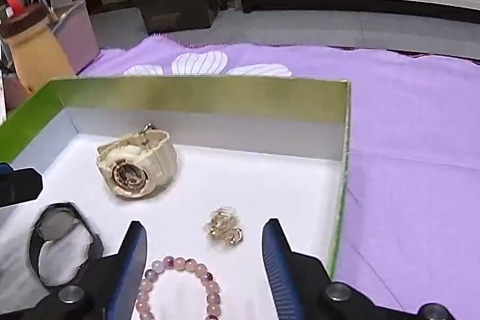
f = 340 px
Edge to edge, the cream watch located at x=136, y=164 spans 5.9 cm.
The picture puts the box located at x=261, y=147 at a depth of 26.7 cm.
